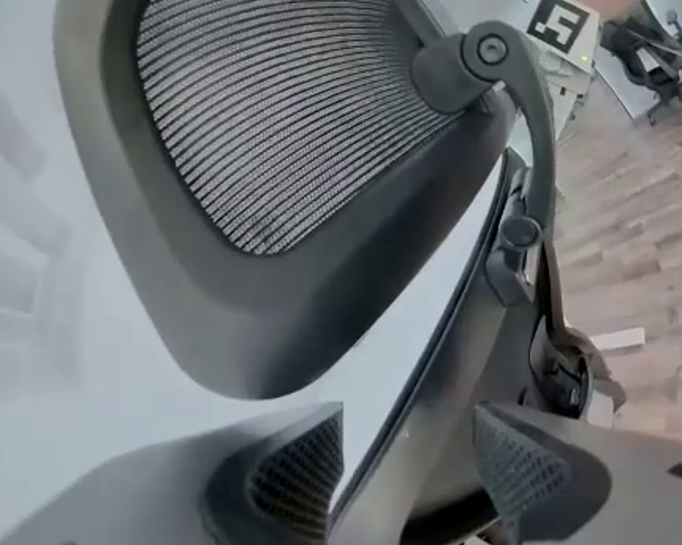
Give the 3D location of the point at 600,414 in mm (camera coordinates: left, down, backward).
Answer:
(-467, 271, -231)

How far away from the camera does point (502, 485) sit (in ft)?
0.177

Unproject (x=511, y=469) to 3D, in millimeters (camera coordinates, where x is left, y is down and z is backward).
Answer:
(-53, 67, -51)

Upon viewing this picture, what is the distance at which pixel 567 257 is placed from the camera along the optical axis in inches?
41.33

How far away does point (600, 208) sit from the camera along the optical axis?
0.953m

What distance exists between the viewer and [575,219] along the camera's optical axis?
44.40 inches

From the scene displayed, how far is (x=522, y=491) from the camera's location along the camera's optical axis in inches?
1.72

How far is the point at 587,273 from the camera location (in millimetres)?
856

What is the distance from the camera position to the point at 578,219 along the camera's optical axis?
1.097m

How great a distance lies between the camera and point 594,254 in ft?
2.839

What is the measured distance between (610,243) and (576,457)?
5.258 ft

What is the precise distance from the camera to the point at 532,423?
0.165ft

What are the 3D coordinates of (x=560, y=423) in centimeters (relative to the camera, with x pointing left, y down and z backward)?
(-6.5, 4.7, -4.5)
